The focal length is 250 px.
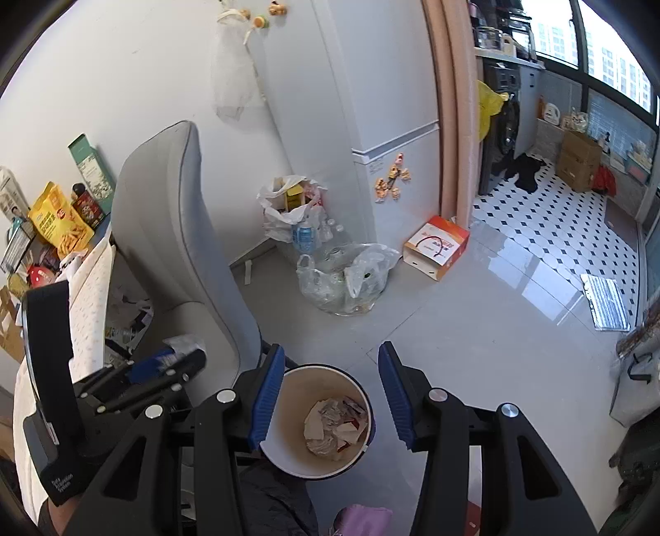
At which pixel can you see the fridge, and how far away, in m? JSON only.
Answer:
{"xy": [371, 123], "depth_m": 0.638}

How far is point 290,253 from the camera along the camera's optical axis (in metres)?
1.155

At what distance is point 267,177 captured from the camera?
1.128m

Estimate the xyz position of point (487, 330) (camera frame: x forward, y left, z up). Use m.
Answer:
(0.853, -0.625, -0.188)

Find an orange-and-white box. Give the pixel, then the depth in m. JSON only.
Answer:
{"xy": [437, 247], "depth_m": 1.014}

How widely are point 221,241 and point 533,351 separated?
1.499 m

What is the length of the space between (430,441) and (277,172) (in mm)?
1265

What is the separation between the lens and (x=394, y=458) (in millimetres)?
660

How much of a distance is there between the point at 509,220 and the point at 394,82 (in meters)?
1.046

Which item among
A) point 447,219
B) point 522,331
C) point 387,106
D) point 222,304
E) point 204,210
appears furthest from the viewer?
point 447,219

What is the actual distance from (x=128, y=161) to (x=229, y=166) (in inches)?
22.60

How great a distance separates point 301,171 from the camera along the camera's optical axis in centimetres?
107.9

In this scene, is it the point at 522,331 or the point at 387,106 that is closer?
the point at 387,106

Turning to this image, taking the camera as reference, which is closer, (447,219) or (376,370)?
(376,370)

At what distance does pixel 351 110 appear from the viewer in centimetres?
58.9

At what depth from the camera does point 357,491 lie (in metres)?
0.610

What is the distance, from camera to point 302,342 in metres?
1.003

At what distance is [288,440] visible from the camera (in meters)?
0.532

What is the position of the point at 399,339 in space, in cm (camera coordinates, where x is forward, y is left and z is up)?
(92.7, -26.7, -21.5)
